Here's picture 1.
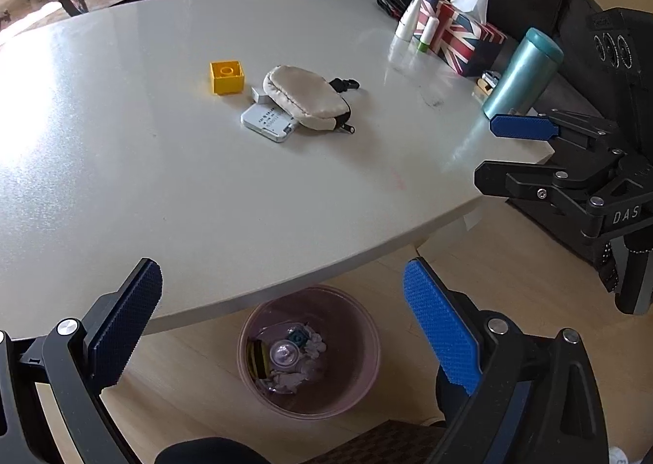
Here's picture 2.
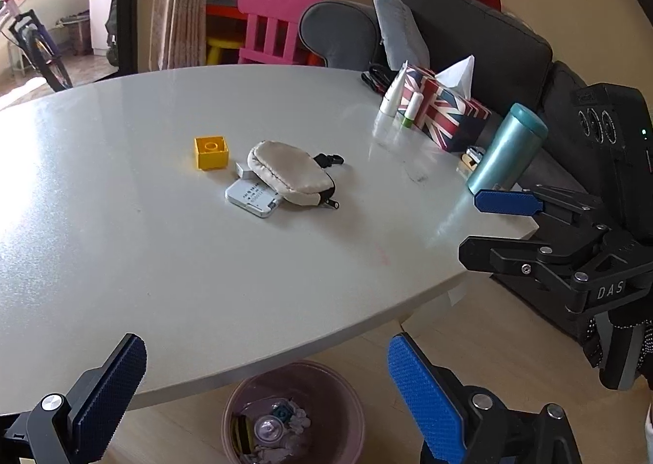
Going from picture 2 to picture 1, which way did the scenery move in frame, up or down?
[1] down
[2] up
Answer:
2
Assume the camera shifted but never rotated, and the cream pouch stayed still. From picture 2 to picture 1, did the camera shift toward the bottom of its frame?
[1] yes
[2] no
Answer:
1
